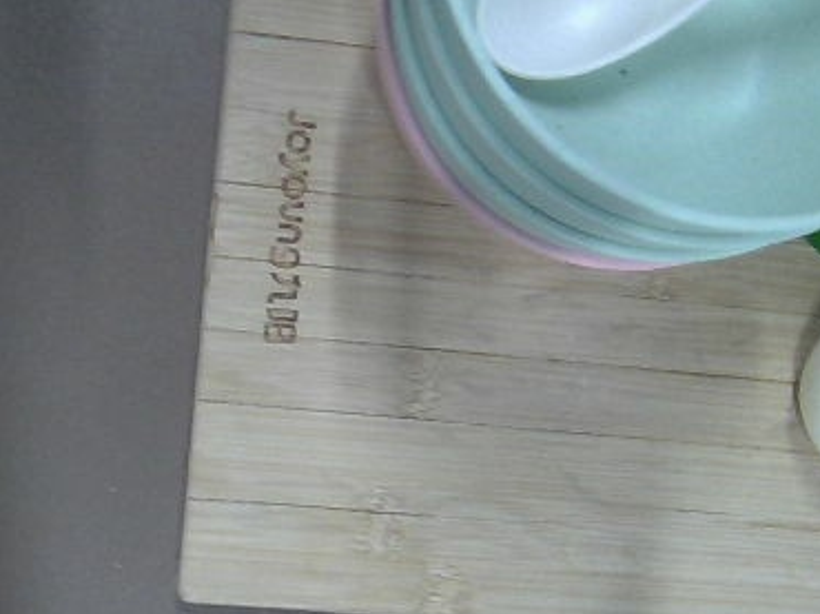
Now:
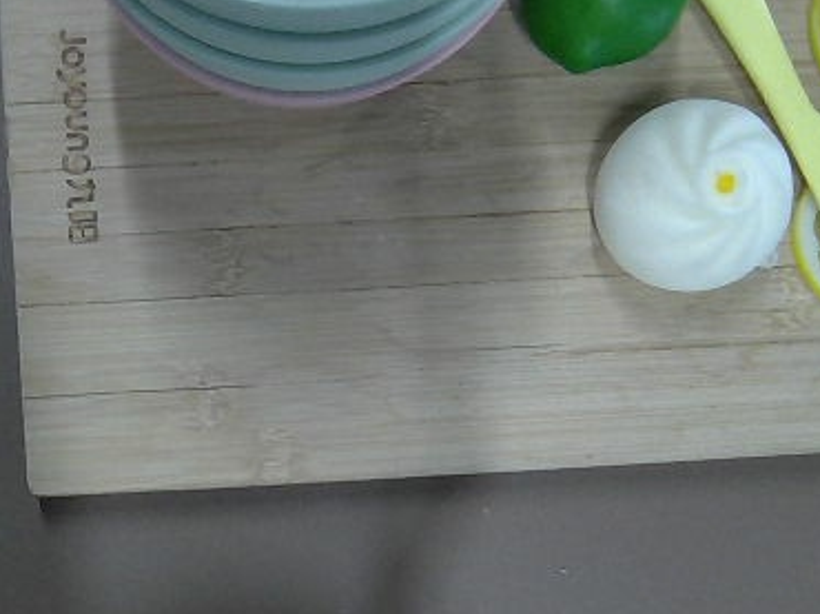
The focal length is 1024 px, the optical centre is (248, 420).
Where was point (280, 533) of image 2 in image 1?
out of view
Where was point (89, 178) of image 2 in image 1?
[296, 274]
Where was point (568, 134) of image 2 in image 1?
[785, 303]
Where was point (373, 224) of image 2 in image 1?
[579, 367]
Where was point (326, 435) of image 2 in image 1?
[497, 577]
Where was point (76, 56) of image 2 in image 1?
[302, 141]
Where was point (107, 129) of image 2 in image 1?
[322, 225]
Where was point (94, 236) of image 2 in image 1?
[290, 336]
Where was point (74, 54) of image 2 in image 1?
[300, 138]
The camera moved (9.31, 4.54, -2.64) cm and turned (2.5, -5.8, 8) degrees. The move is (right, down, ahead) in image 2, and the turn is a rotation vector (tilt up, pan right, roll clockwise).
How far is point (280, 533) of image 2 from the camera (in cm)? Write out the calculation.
Match in image 1: out of view, so can't triangulate
Depth: about 35.5 cm
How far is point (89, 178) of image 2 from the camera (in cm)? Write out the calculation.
Match in image 1: (296, 274)
Lens distortion: small
Without the rotation = (296, 274) rotated by (-2.5, 5.8, -8) degrees = (382, 306)
Shift in x = 382 - 89 = 293 px
Pixels from centre = 382 - 248 = 134 px
Depth = (focal length * move right - pixels from centre * move ahead) / shift = (1024 * 9.31 - 134 * (-2.64)) / 293 = (9533.44 - (-353.76)) / 293 = 9887.2 / 293 = 33.7 cm
